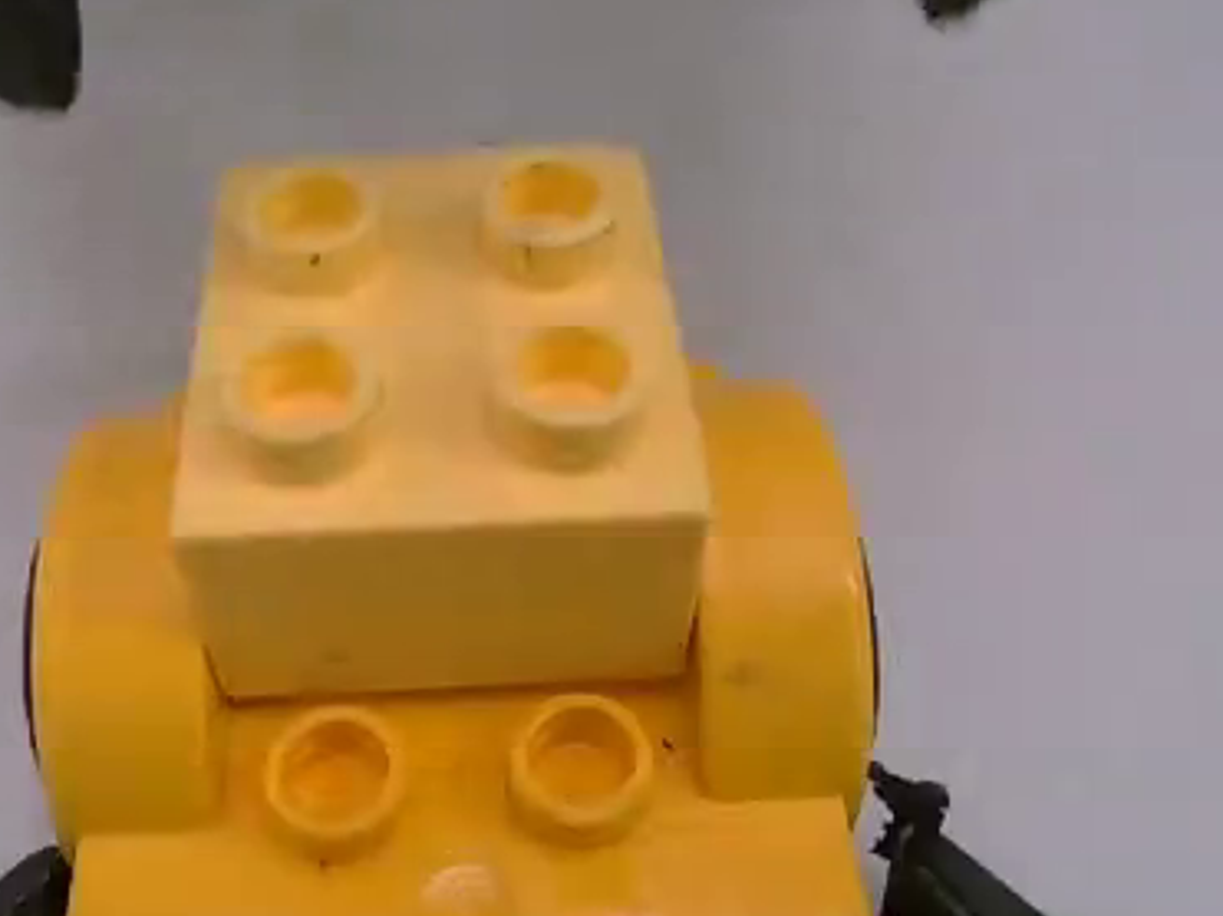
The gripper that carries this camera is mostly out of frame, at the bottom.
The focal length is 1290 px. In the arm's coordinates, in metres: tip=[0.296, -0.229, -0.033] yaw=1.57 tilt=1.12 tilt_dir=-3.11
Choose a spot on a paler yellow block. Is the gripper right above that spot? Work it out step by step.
Paler yellow block: pixel (440, 598)
Where the gripper would land: (486, 911)
Offset right in the picture ≈ -0.001 m
Offset up in the picture ≈ 0.009 m
Picture right, in the arm's axes = (cos(yaw), sin(yaw)) = (cos(1.57), sin(1.57)) = (0.001, 1.000)
Picture up, in the arm's axes = (-sin(yaw), cos(yaw)) = (-1.000, 0.001)
Move = offset right * picture right + offset up * picture up = -0.001 * (0.001, 1.000) + 0.009 * (-1.000, 0.001) = (-0.009, -0.001) m
Goal = tip + move = (0.296, -0.229) + (-0.009, -0.001) = (0.287, -0.230) m
Distance to move = sqrt((-0.009)^2 + (-0.001)^2) = 0.009 m
Lined up (within 0.02 m)? 0.009 < 0.02, so yes
